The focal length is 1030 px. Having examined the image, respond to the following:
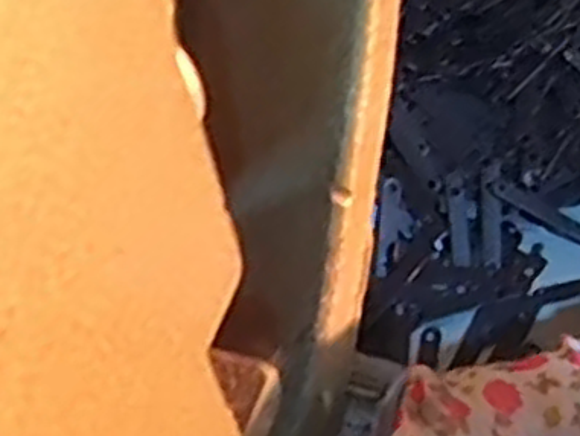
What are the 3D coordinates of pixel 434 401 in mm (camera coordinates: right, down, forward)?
(47, 59, 331)

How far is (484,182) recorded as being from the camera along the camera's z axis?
450 millimetres

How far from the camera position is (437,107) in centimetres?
47.1

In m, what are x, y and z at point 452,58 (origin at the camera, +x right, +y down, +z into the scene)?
(0.076, -0.074, 0.479)

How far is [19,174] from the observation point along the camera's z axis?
0.082m

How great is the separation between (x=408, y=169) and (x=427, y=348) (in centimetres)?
8.2

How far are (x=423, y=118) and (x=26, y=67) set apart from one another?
0.399m

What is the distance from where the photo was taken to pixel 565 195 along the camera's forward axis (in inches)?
17.78

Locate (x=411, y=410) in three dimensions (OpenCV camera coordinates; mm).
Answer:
(39, 62, 328)

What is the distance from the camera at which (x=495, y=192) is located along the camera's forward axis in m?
0.449

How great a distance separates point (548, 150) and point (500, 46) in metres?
0.055

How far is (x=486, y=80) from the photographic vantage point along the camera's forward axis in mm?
476

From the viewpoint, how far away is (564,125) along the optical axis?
46.7cm

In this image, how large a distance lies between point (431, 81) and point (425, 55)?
0.045ft

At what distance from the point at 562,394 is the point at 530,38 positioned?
210 mm

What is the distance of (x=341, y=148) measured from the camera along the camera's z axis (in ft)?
0.556

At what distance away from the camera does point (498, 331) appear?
426 millimetres
